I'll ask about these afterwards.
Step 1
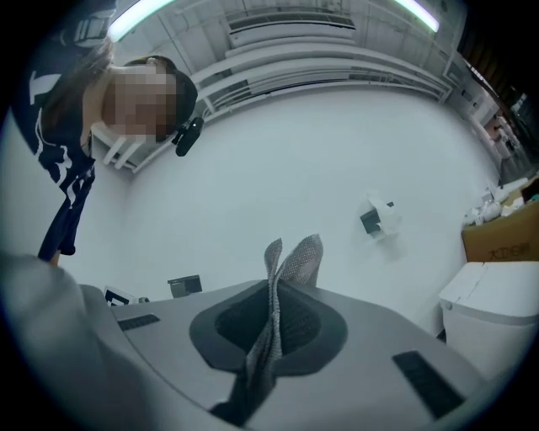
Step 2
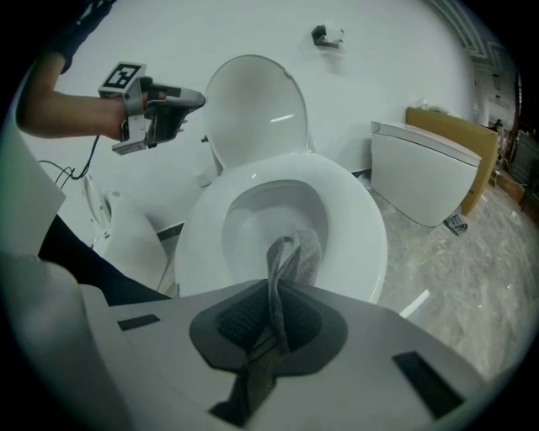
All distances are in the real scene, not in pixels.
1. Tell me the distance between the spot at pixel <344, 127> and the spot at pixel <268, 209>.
about 87.7 centimeters
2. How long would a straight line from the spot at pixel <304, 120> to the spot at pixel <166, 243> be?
about 132.7 centimeters
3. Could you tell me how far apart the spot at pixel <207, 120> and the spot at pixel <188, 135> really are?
about 43.4 centimeters
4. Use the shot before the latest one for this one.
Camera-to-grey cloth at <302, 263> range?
about 11.4 centimeters
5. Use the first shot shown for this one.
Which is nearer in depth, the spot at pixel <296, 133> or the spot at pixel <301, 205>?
the spot at pixel <301, 205>
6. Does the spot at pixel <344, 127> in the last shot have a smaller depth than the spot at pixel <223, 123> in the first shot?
yes
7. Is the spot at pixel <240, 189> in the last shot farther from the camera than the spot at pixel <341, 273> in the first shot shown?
no
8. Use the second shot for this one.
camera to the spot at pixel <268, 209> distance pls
about 47.7 centimeters
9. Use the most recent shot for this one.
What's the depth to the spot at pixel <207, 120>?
about 36.3 centimeters
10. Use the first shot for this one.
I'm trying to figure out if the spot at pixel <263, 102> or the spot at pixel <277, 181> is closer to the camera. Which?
the spot at pixel <277, 181>
